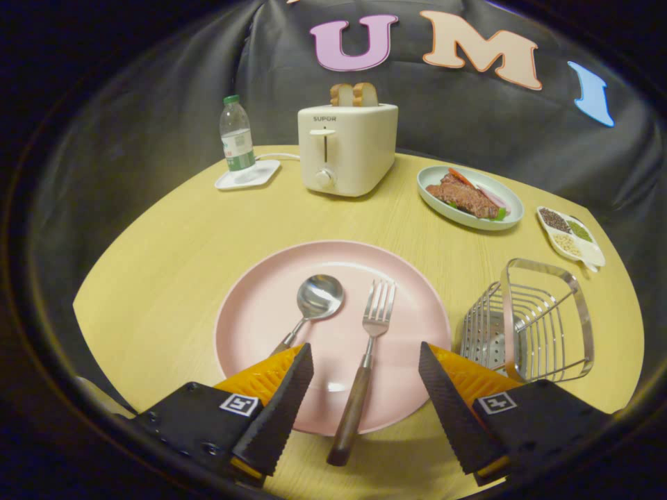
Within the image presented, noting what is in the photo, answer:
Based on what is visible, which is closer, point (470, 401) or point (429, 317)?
point (470, 401)

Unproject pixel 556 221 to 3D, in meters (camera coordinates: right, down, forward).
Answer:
(0.412, -0.072, 0.271)

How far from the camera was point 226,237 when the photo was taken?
0.322 meters

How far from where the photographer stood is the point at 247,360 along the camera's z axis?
174 mm

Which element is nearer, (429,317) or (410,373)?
(410,373)

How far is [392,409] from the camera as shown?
0.128m

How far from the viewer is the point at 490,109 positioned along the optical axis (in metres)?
0.376

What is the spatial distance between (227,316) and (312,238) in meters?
0.160

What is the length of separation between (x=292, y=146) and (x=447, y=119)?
45.7cm

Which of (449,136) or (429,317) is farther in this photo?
(449,136)

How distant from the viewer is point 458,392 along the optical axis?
0.230 ft

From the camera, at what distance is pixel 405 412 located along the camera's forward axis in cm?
11.8

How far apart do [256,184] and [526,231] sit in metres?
0.509

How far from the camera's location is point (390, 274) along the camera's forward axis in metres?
0.231

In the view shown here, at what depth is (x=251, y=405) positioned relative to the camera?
0.064 meters

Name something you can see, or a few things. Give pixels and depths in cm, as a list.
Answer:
- wooden-handled steel fork (361, 375): 14.9 cm
- round pink plate (256, 312): 21.3 cm

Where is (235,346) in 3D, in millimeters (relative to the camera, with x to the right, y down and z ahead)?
(-95, 100, 180)

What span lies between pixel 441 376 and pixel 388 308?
119mm
